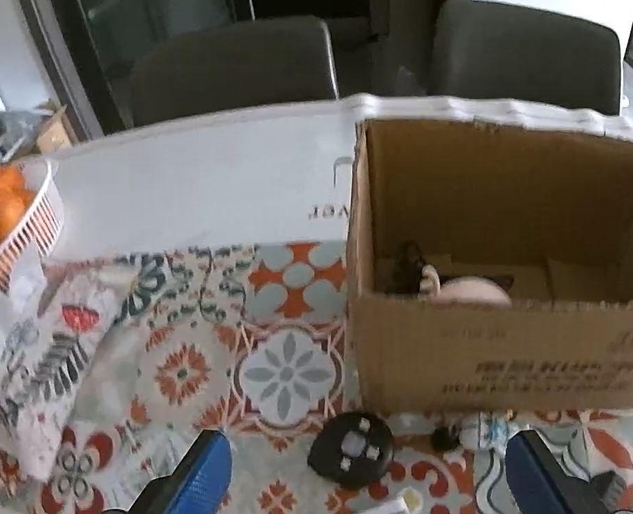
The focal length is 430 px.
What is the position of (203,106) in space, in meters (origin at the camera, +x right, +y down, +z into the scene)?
(-0.194, -0.260, 0.678)

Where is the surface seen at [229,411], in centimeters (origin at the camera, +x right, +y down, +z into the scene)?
(-7.1, 11.8, 31.3)

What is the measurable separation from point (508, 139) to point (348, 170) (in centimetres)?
25.0

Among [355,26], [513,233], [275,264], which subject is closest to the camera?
[513,233]

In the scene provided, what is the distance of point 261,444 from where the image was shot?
11.46 inches

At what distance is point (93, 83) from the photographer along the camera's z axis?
5.019 ft

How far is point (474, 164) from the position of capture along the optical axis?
0.284m

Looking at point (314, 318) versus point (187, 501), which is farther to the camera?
point (314, 318)

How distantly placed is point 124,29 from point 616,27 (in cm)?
179.8

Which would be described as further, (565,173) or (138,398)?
(138,398)

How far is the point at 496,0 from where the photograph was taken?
1109mm

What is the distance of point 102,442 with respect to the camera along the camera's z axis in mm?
307

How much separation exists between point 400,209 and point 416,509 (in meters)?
0.223

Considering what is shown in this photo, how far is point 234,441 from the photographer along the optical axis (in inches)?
11.62

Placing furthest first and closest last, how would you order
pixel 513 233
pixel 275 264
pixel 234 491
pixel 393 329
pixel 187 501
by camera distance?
pixel 275 264 → pixel 513 233 → pixel 234 491 → pixel 393 329 → pixel 187 501

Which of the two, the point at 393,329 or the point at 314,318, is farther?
the point at 314,318

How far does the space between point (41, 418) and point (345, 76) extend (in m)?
2.300

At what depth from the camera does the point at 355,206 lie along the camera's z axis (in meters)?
0.217

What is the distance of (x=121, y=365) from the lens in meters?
0.356

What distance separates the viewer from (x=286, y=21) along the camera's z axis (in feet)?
2.009

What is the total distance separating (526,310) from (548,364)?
64mm

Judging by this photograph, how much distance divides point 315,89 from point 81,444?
57.4 cm

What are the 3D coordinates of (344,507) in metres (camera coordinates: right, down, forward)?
(0.015, 0.168, 0.252)
